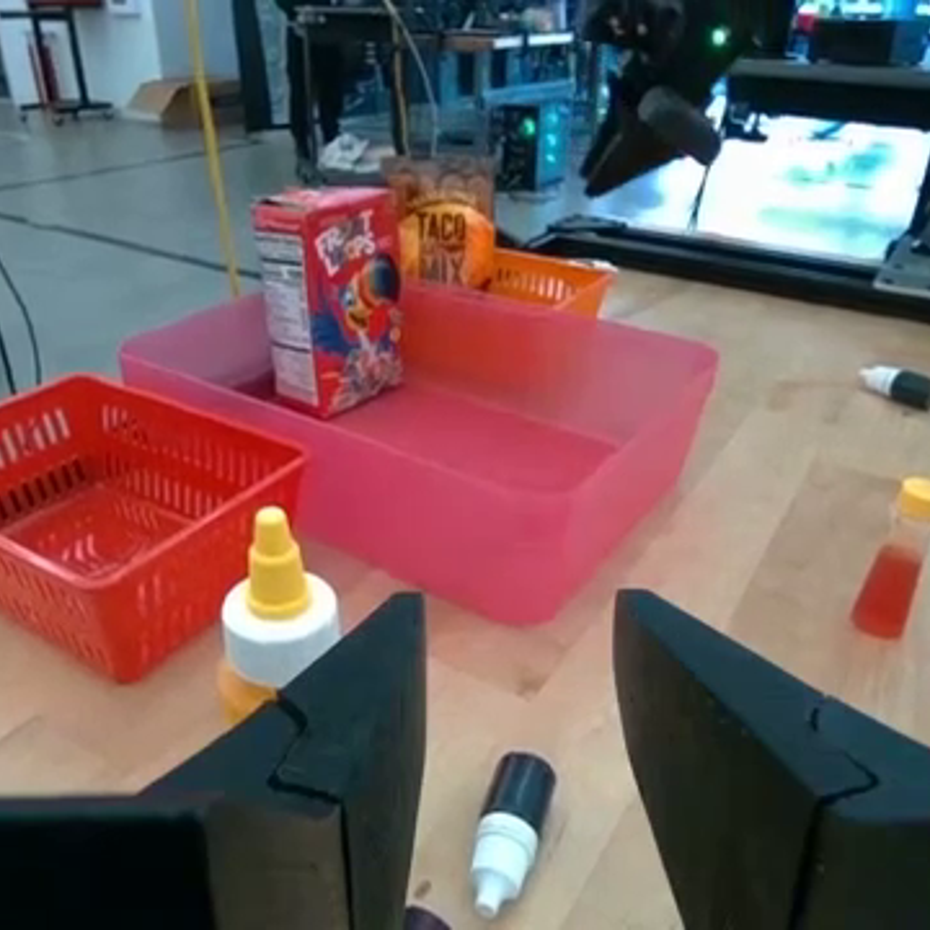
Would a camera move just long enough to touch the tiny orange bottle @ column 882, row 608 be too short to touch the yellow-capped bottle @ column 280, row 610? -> No.
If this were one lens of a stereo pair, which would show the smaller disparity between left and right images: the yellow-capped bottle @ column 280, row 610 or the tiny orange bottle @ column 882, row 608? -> The tiny orange bottle.
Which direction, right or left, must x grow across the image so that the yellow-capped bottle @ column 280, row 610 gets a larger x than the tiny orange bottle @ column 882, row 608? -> Left.
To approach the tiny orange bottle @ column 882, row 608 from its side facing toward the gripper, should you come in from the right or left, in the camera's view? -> Left.
